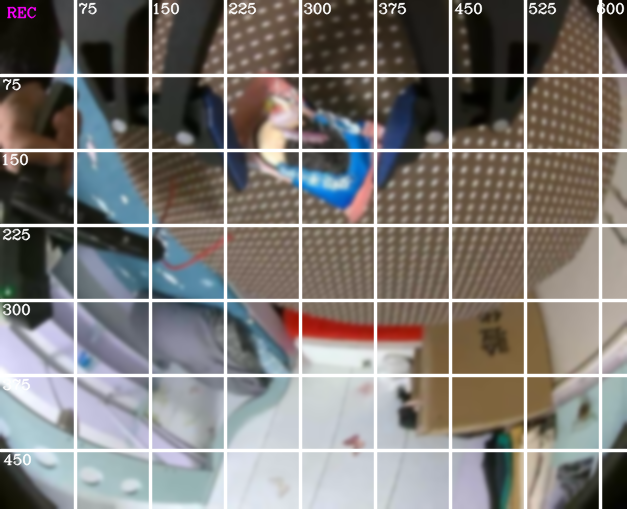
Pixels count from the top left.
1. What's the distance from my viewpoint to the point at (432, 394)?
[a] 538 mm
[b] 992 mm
a
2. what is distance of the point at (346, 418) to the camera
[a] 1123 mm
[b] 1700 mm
a
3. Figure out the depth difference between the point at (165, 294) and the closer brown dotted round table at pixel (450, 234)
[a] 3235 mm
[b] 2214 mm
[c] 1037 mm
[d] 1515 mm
c
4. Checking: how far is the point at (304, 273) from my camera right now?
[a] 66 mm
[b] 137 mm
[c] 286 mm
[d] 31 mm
c
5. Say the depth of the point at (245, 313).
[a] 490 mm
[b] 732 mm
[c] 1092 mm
c
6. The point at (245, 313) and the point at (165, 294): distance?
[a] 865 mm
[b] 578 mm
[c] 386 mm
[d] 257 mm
b
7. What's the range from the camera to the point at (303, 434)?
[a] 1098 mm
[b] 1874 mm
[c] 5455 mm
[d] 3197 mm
a
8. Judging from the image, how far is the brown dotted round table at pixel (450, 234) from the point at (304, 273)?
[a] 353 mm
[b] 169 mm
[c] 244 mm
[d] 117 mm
b
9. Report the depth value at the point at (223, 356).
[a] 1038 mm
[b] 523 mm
a
